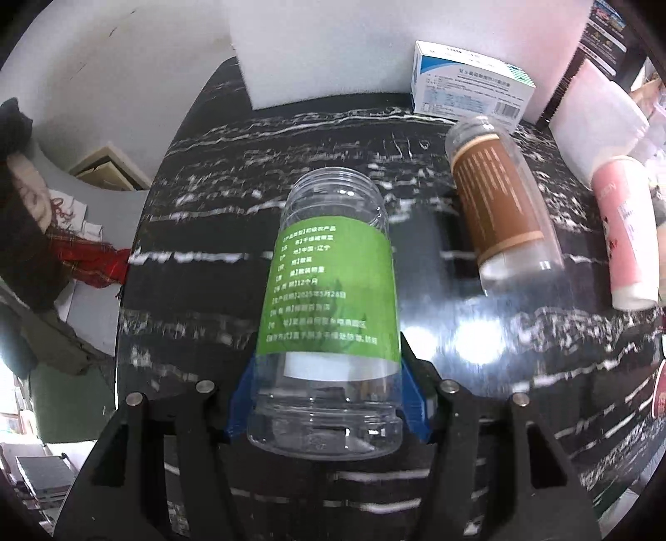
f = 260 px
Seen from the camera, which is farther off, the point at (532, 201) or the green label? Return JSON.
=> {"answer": "point at (532, 201)"}
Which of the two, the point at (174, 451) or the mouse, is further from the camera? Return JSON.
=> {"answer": null}
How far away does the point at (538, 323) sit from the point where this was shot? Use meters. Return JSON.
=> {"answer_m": 0.144}
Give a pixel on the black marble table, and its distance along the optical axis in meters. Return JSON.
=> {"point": [249, 166], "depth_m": 0.218}
